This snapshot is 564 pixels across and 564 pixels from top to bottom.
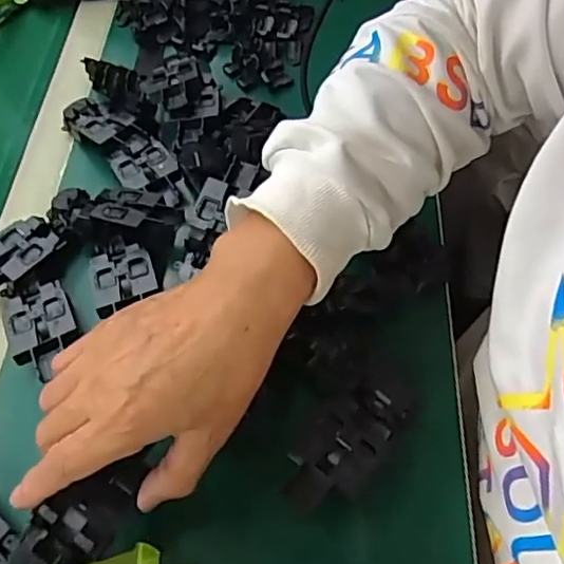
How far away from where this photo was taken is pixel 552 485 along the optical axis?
275 millimetres

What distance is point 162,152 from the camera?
1.513ft

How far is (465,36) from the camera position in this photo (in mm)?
311

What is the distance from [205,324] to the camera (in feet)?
0.936

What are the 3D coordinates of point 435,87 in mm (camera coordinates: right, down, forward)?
(80, -103, 316)

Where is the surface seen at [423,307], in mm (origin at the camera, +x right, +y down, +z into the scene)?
(93, 16, 413)

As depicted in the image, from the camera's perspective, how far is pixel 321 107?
326 mm

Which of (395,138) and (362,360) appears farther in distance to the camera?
(362,360)

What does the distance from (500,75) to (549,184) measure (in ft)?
0.253

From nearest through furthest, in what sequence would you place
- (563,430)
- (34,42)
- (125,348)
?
(563,430), (125,348), (34,42)

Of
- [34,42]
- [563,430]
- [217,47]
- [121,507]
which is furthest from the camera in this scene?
[34,42]

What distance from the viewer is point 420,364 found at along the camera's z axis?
39.7 centimetres

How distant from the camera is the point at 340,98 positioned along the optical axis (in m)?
0.319

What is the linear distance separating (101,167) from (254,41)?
18.0 cm

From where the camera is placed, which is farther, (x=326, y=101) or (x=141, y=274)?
(x=141, y=274)

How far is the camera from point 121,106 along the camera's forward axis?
0.475 metres

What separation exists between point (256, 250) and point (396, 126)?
98 mm

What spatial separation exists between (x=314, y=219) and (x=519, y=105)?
146 millimetres

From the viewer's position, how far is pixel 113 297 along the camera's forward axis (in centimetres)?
39.6

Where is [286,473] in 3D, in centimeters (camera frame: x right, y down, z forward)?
(0.2, 10.4, 33.9)

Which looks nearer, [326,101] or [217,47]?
[326,101]

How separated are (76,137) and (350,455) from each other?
1.115 ft

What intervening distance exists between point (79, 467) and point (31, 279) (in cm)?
18.3
